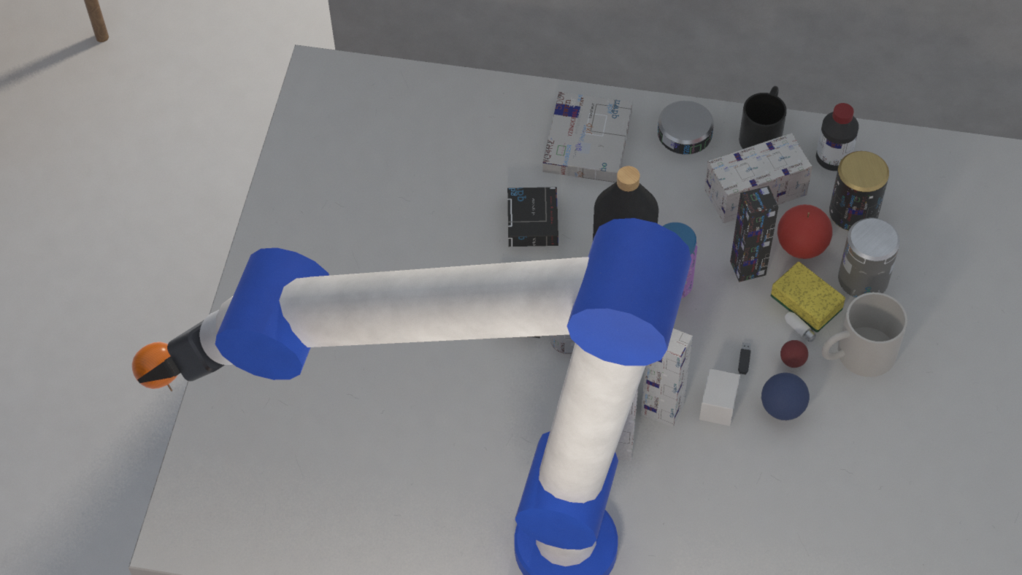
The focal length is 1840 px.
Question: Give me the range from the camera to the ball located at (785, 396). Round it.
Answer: 8 feet.

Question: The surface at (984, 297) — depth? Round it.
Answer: 9 feet.

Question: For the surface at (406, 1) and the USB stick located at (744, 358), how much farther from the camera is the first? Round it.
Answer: 2 feet.

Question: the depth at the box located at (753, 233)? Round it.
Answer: 9 feet.

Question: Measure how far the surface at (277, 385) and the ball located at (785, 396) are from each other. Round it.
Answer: 2 feet.

